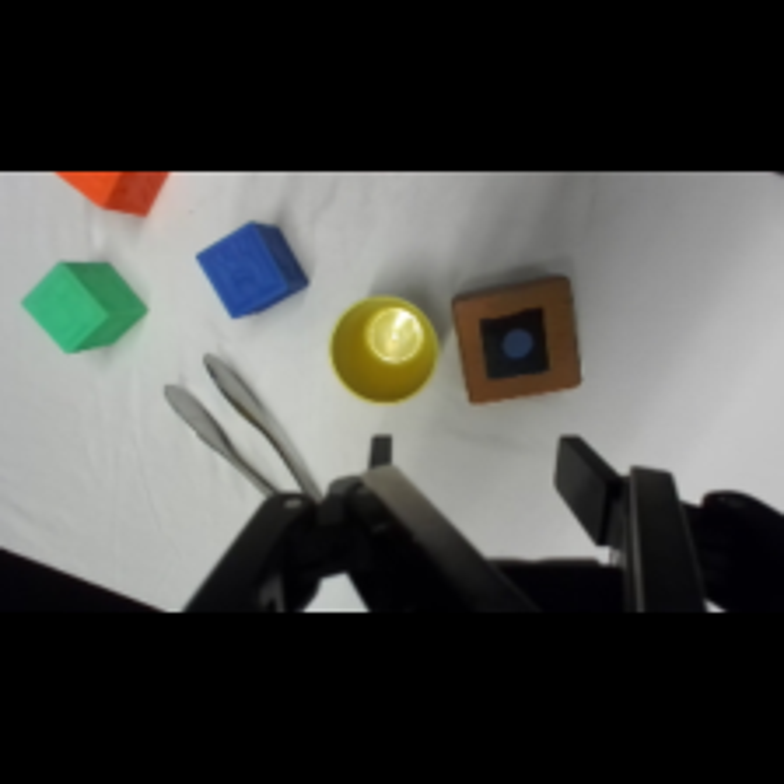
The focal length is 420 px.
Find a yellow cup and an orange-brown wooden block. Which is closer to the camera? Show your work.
Yellow cup: pixel (386, 348), depth ~ 37.7 cm
Orange-brown wooden block: pixel (516, 341), depth ~ 33.0 cm
Compare the depths: 33.0 < 37.7
Closer: orange-brown wooden block
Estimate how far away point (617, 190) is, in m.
0.329
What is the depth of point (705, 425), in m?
0.367
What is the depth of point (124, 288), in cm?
38.3
